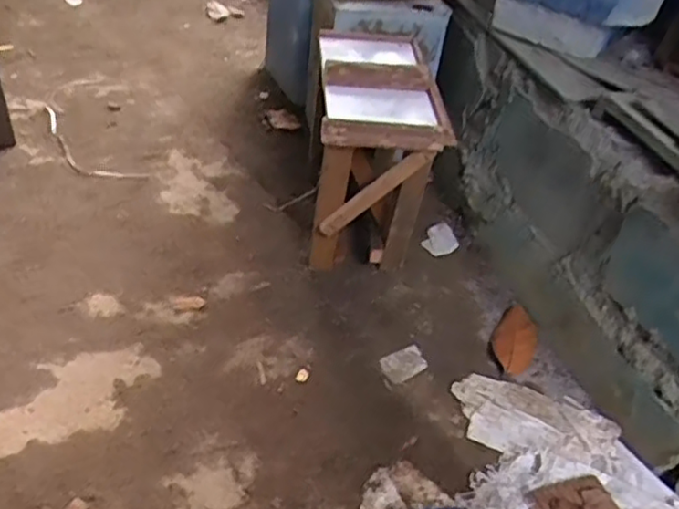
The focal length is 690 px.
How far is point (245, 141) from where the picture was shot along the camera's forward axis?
145.6cm

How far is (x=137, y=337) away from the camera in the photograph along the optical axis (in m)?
1.07

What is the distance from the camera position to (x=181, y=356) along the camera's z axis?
41.51 inches

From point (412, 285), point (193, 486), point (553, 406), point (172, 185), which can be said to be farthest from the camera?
point (172, 185)

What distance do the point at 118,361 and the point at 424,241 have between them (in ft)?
1.94

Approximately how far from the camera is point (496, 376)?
3.648ft

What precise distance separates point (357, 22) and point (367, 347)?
56.0 centimetres

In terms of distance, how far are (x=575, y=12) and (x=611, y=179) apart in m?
0.24

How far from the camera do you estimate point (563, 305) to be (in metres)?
1.11

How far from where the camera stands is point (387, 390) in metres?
1.04

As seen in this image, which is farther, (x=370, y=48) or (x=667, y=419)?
(x=370, y=48)

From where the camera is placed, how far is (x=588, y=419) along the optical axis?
1.06 metres

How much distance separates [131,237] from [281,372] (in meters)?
0.40

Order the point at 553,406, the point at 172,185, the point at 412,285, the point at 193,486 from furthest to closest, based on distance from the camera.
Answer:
the point at 172,185 → the point at 412,285 → the point at 553,406 → the point at 193,486

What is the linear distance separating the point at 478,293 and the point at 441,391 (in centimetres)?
25.2

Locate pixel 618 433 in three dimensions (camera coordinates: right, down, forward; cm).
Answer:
(42.1, 27.1, 104.0)

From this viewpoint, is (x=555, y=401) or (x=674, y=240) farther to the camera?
(x=555, y=401)

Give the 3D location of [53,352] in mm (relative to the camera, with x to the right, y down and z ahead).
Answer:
(-427, 146, 1027)

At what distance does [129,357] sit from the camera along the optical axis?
1.03 meters

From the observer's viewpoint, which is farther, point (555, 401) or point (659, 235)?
point (555, 401)

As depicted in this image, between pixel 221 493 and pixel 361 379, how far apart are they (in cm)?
27.8

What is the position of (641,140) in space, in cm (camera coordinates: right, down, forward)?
(42.3, -15.9, 96.5)

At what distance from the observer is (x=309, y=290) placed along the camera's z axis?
1.17m
